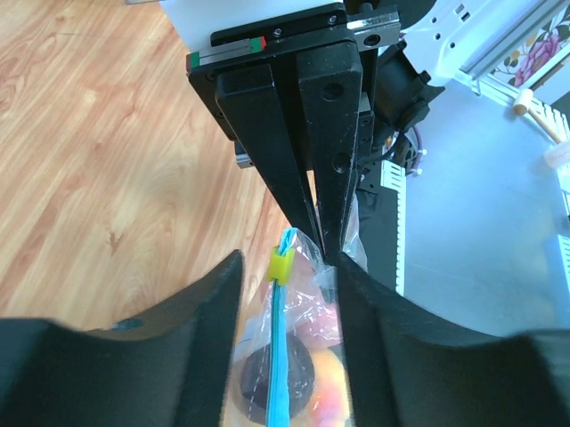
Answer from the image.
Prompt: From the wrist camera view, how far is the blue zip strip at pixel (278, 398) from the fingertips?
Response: 2in

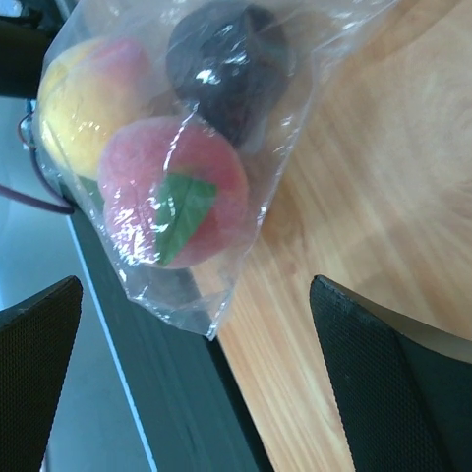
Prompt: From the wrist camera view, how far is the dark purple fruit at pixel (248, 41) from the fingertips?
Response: 4in

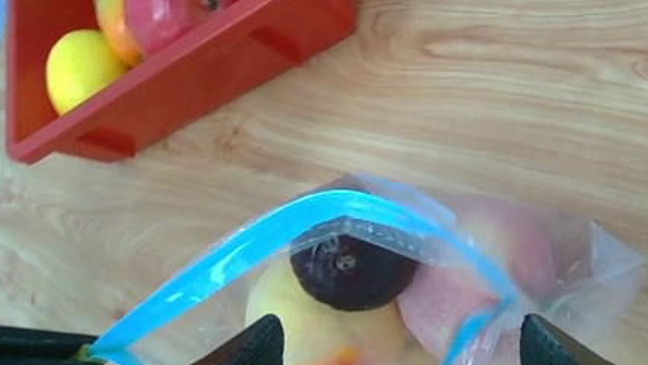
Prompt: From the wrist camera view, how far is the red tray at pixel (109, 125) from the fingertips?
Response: 14in

